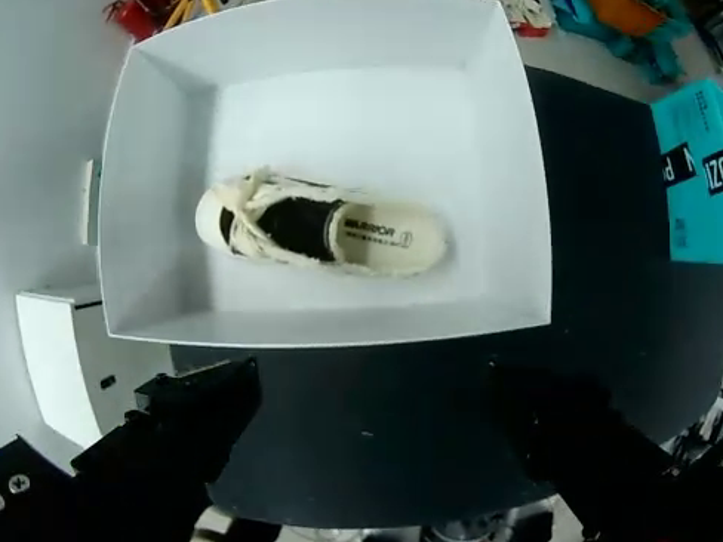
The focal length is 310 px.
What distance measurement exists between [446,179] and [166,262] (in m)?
0.340

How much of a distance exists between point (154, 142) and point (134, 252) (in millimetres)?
127

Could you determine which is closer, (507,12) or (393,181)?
(393,181)

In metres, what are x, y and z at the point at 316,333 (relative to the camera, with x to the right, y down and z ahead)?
(-0.035, 0.048, 0.235)

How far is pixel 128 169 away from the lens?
0.786 feet

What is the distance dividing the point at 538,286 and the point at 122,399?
3.257 ft

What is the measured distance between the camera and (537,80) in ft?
1.070

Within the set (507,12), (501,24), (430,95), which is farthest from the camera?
(507,12)

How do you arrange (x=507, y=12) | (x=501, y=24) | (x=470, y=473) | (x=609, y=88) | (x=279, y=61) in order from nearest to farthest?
(x=501, y=24), (x=279, y=61), (x=470, y=473), (x=507, y=12), (x=609, y=88)

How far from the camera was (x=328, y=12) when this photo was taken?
0.215 m

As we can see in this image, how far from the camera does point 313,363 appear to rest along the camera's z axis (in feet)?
1.152

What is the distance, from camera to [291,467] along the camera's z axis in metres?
0.363

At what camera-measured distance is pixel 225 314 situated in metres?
0.330

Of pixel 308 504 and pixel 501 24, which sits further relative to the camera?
pixel 308 504

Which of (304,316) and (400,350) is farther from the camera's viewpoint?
(400,350)

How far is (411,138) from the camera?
331mm

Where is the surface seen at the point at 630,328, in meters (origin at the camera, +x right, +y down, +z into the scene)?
(0.411, 0.095, 0.343)

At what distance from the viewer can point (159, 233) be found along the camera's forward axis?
0.991 feet

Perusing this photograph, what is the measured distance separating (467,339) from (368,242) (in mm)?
164

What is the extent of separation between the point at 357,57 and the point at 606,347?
1.692ft

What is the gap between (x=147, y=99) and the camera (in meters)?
0.248

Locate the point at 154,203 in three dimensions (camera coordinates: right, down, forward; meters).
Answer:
(-0.234, -0.073, 0.292)

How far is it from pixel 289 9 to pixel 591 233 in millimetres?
442
